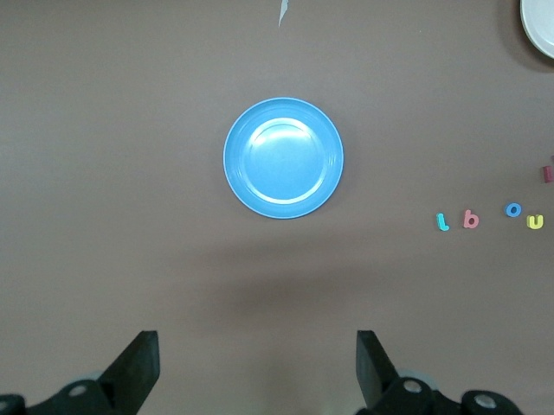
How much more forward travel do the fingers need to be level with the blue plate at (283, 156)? Roughly 41.4 centimeters.
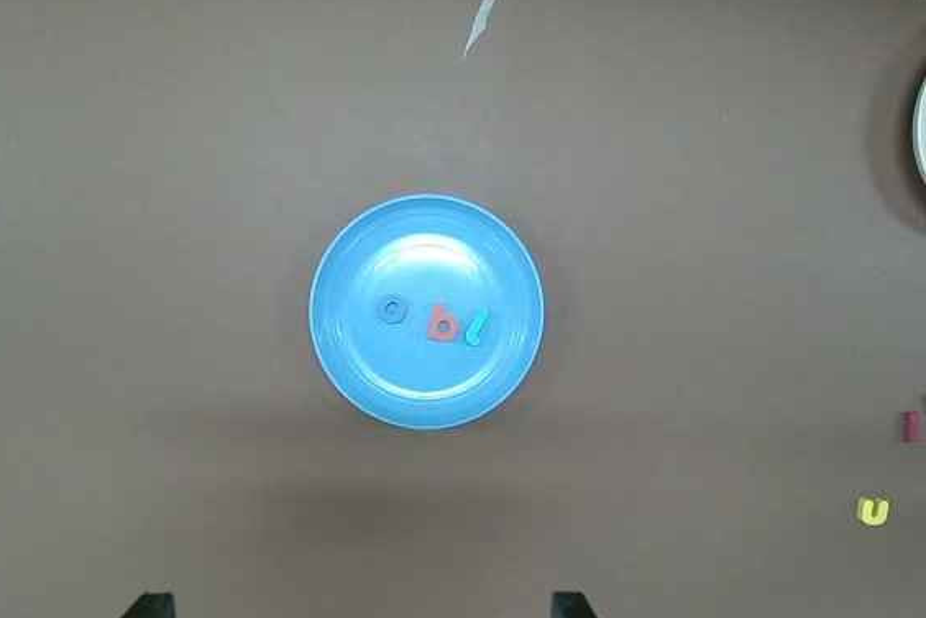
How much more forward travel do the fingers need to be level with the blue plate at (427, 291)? Roughly 39.5 centimeters.
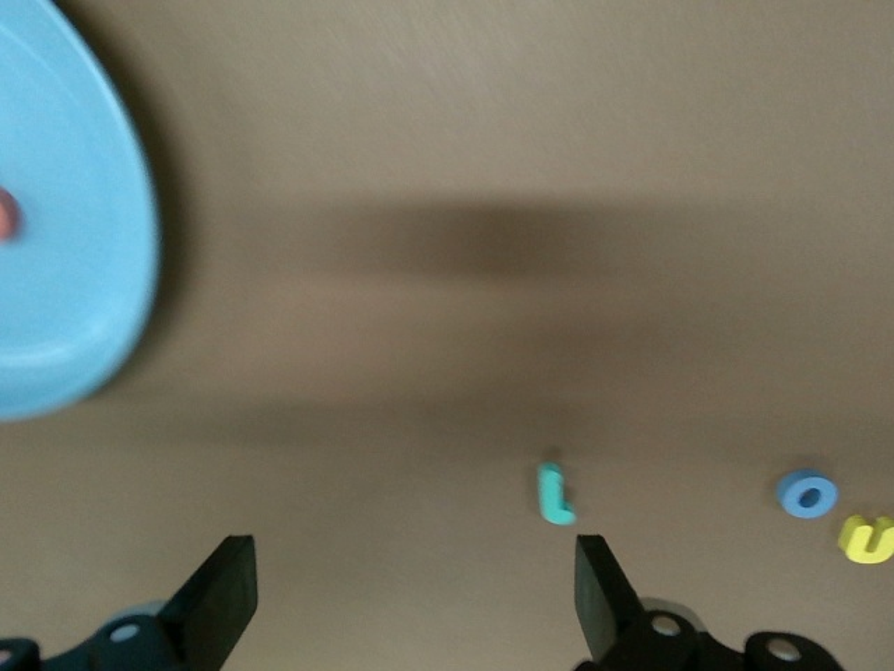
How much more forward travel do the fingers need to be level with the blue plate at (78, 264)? Roughly 7.0 centimeters.
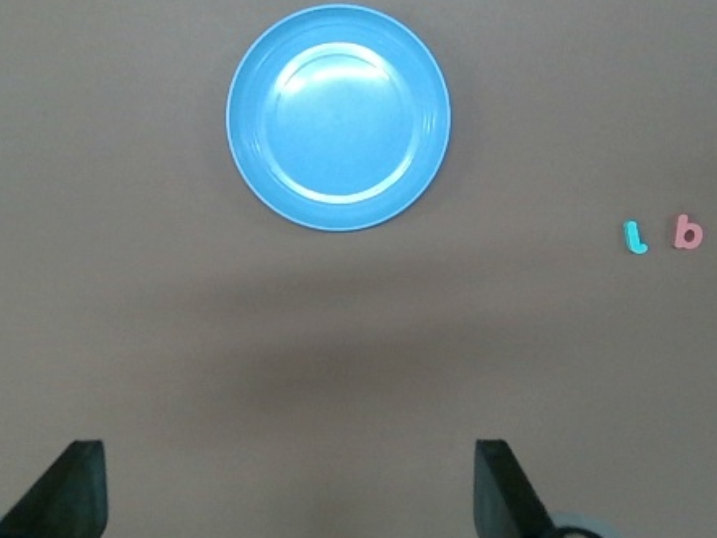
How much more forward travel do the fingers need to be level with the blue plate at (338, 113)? Roughly 41.3 centimeters.
